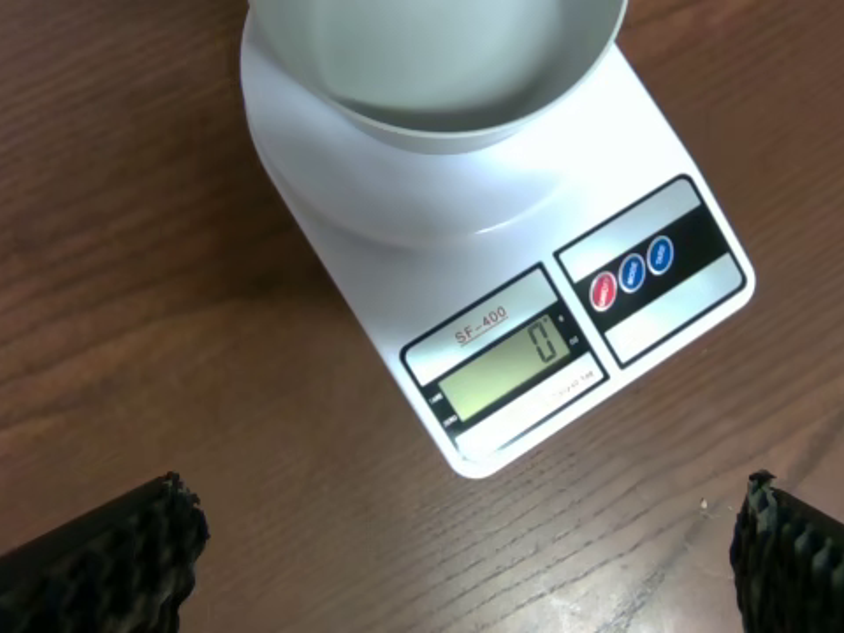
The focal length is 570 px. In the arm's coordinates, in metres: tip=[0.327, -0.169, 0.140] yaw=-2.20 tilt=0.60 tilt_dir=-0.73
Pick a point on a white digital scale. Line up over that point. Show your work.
White digital scale: at (535, 262)
Going straight down, the gripper lands at: (444, 449)
Error right in the picture ~ 0.035 m
Error up in the picture ~ 0.075 m
Picture right, in the arm's axes = (cos(yaw), sin(yaw)) = (cos(-2.20), sin(-2.20)) = (-0.589, -0.808)
Picture up, in the arm's axes = (-sin(yaw), cos(yaw)) = (0.808, -0.589)
Move = error right * picture right + error up * picture up = 0.035 * (-0.589, -0.808) + 0.075 * (0.808, -0.589) = (0.040, -0.072) m
Target = tip + move = (0.327, -0.169) + (0.040, -0.072) = (0.367, -0.241) m
Distance to move = sqrt(0.040**2 + (-0.072)**2) = 0.082 m
Already lined up (within 0.02 m)? 0.082 >= 0.02, so no
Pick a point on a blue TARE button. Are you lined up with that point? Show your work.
Blue TARE button: at (662, 252)
Going straight down, the gripper lands at: (444, 449)
Error right in the picture ~ 0.088 m
Error up in the picture ~ 0.081 m
Picture right, in the arm's axes = (cos(yaw), sin(yaw)) = (cos(-2.20), sin(-2.20)) = (-0.589, -0.808)
Picture up, in the arm's axes = (-sin(yaw), cos(yaw)) = (0.808, -0.589)
Move = error right * picture right + error up * picture up = 0.088 * (-0.589, -0.808) + 0.081 * (0.808, -0.589) = (0.014, -0.119) m
Target = tip + move = (0.327, -0.169) + (0.014, -0.119) = (0.341, -0.288) m
Distance to move = sqrt(0.014**2 + (-0.119)**2) = 0.120 m
Lined up (within 0.02 m)? 0.120 >= 0.02, so no
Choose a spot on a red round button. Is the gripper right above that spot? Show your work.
Red round button: at (602, 291)
Going straight down, the gripper lands at: (444, 449)
Error right in the picture ~ 0.063 m
Error up in the picture ~ 0.065 m
Picture right, in the arm's axes = (cos(yaw), sin(yaw)) = (cos(-2.20), sin(-2.20)) = (-0.589, -0.808)
Picture up, in the arm's axes = (-sin(yaw), cos(yaw)) = (0.808, -0.589)
Move = error right * picture right + error up * picture up = 0.063 * (-0.589, -0.808) + 0.065 * (0.808, -0.589) = (0.015, -0.089) m
Target = tip + move = (0.327, -0.169) + (0.015, -0.089) = (0.342, -0.258) m
Distance to move = sqrt(0.015**2 + (-0.089)**2) = 0.090 m
Lined up (within 0.02 m)? 0.090 >= 0.02, so no
